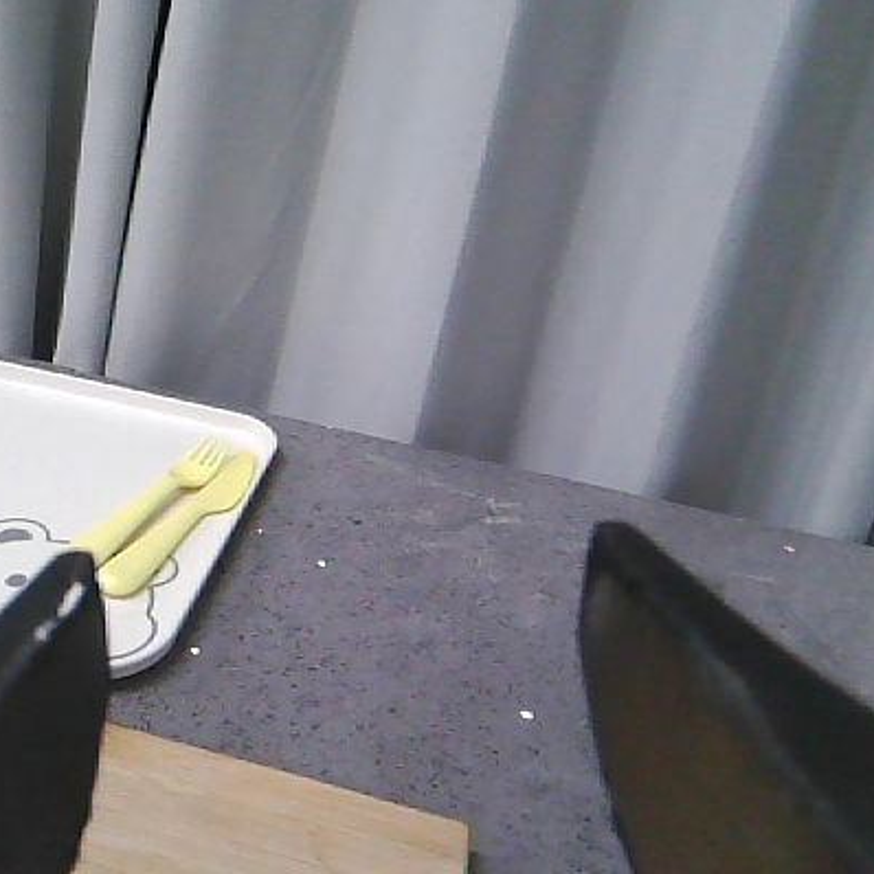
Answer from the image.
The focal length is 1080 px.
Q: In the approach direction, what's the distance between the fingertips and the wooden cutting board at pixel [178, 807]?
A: Around 0.204 m to go.
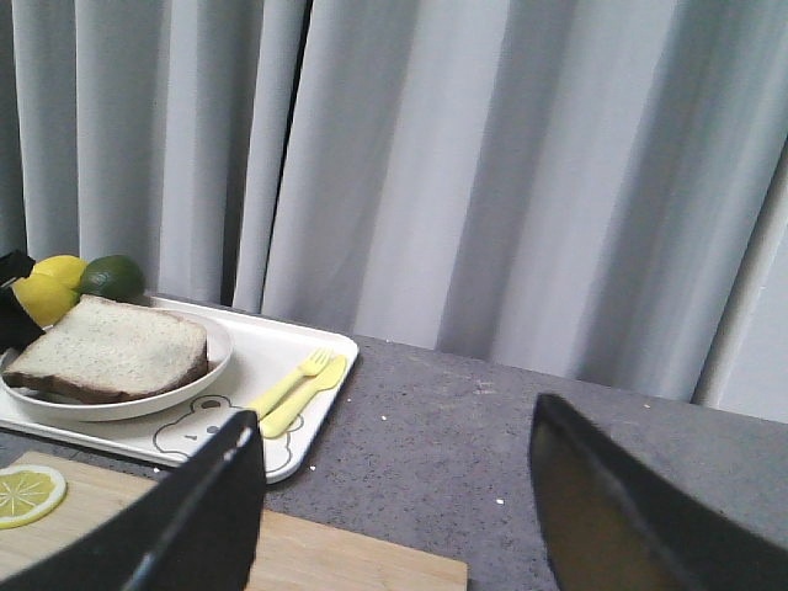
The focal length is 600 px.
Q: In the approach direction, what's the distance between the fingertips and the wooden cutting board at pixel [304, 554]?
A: Around 0.204 m to go.
